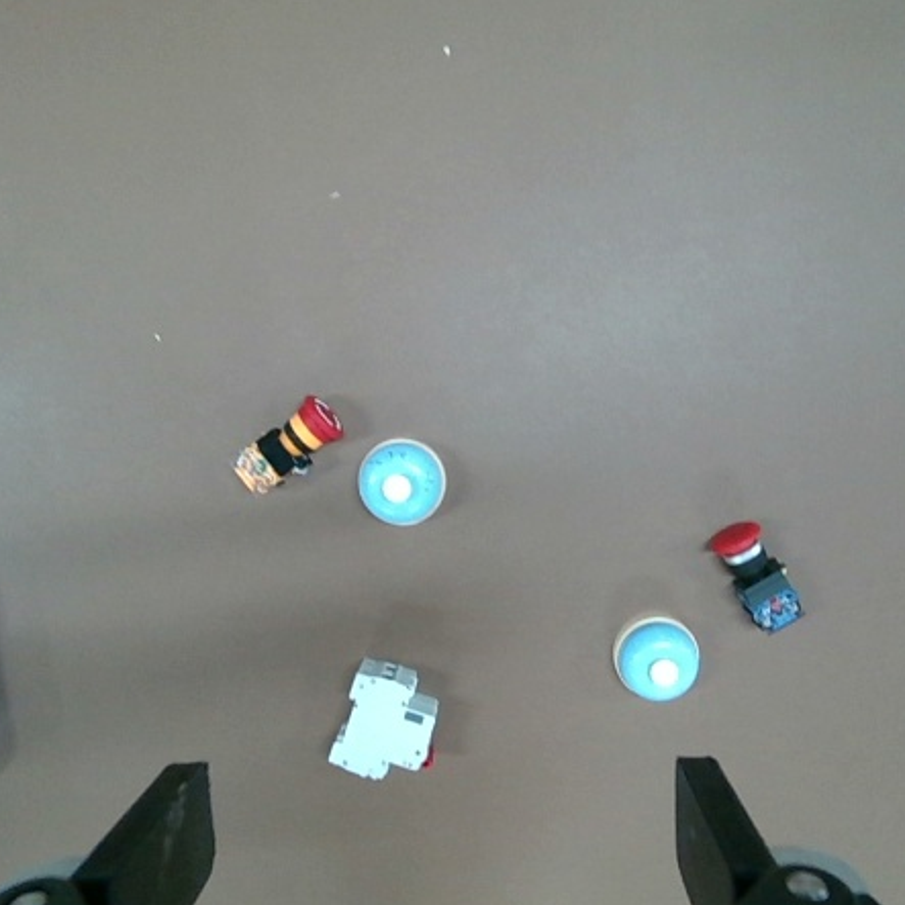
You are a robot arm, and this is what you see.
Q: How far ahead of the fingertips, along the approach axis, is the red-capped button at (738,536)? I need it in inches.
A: Looks like 15.8 inches.
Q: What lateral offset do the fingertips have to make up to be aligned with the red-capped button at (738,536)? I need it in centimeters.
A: I'd say 18.9 centimeters right.
